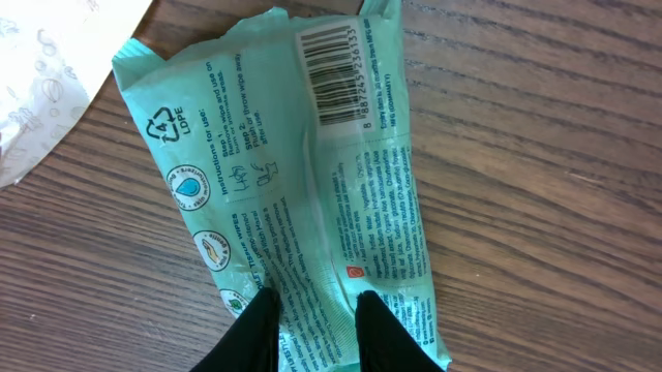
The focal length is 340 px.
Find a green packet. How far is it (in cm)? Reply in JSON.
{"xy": [270, 112], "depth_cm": 8.4}
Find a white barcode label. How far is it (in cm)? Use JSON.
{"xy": [329, 42], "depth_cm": 8.4}
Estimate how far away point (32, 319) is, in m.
0.135
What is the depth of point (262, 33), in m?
0.088
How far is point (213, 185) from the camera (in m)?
0.087
